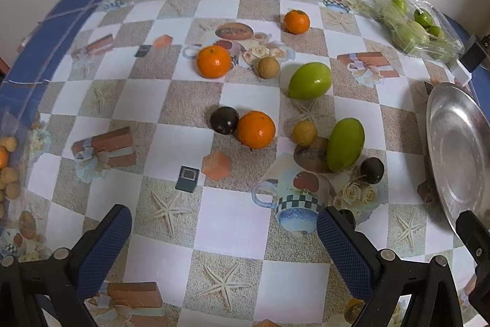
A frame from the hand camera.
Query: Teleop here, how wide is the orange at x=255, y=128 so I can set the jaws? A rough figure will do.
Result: about 4 centimeters
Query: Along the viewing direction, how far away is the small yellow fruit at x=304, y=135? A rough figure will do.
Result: about 20 centimeters
